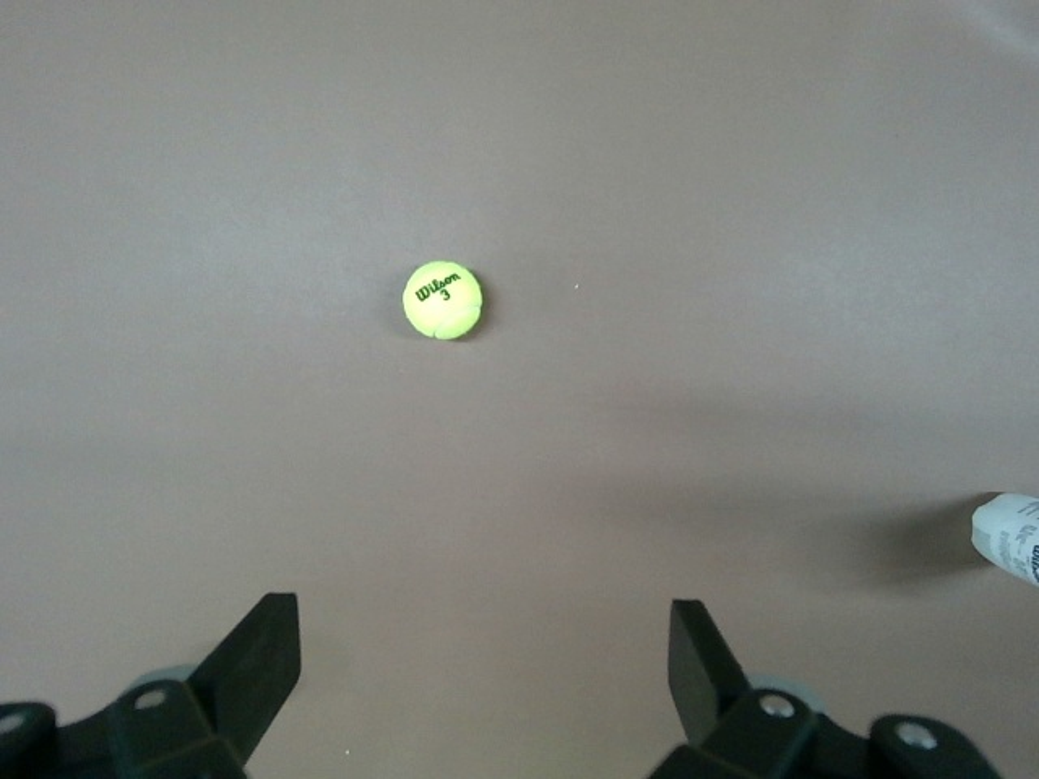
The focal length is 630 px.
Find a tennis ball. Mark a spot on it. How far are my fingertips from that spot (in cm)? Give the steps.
Where the fingertips would meet: pixel (485, 634), depth ≈ 16.4 cm
Tennis ball: pixel (442, 292), depth ≈ 53.6 cm
Forward = object depth - fingertip depth = 53.6 - 16.4 = 37.2 cm
Right of the fingertips ≈ -6.0 cm
Down from the fingertips ≈ -15.0 cm
Total distance = √(forward² + right² + down²) = √(37.2² + (-6.0)² + (-15.0)²) = 40.6 cm
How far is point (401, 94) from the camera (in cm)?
57.1
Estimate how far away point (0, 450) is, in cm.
61.1
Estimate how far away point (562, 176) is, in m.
0.578
